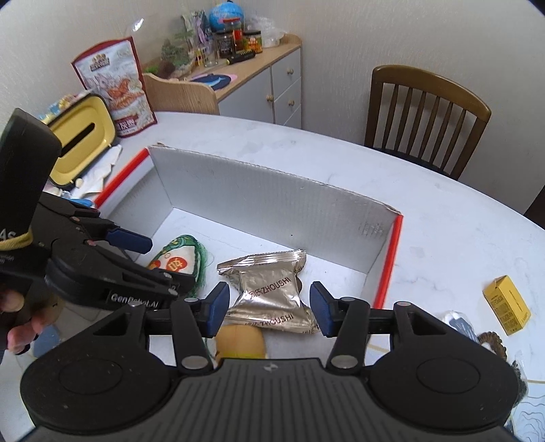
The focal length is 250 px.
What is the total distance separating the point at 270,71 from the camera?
67.2cm

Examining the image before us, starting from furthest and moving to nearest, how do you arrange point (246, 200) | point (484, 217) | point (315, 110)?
point (315, 110) → point (484, 217) → point (246, 200)

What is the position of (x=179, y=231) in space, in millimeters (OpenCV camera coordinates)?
(-118, 5, 319)

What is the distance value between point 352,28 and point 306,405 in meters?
1.038

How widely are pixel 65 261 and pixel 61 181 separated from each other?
1.386ft

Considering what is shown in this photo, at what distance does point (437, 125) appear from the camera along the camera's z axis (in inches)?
29.69

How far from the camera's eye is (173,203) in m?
0.336

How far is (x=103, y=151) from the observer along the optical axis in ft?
1.485

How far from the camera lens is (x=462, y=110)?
63.2cm

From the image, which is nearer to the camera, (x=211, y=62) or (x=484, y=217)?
(x=484, y=217)

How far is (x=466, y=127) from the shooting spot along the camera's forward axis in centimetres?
67.5

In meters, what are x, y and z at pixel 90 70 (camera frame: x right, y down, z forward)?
(-0.377, -0.328, 0.354)

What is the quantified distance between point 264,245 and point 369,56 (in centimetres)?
88.5

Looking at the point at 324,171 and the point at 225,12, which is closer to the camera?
the point at 324,171

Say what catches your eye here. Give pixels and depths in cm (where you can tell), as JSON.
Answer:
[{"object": "silver foil snack packet", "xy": [273, 292], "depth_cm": 22.0}, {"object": "yellow tissue holder", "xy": [78, 143], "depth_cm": 37.7}, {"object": "small yellow carton", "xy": [508, 306]}, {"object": "snack bag", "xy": [116, 88], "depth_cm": 39.8}]

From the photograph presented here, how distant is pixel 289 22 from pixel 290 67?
0.726ft

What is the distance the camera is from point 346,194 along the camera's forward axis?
19.7cm

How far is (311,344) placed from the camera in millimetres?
226
